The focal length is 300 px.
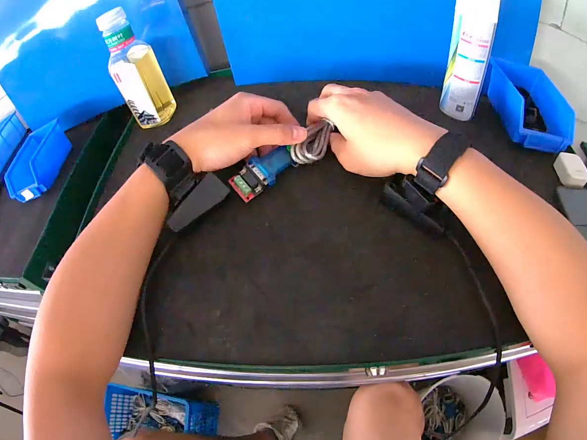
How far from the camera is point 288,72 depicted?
1.402 ft

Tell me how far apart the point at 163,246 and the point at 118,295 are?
0.07 m

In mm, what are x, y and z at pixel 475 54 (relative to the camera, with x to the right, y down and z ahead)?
(218, -202, 276)

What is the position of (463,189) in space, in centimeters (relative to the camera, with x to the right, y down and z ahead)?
(13.6, -2.7, 21.6)

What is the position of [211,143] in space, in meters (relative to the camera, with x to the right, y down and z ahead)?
(-0.080, -0.076, 0.283)

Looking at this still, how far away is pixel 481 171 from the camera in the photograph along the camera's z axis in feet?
0.67

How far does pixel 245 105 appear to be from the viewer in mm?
309

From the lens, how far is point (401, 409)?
39.1 cm

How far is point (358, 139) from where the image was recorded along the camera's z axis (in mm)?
270

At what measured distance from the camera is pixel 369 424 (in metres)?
0.40

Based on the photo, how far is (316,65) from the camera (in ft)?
1.37

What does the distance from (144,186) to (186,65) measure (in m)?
0.29

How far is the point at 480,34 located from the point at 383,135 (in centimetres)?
19.7

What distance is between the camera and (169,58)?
0.43 metres

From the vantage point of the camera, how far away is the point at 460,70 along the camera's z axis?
303 mm
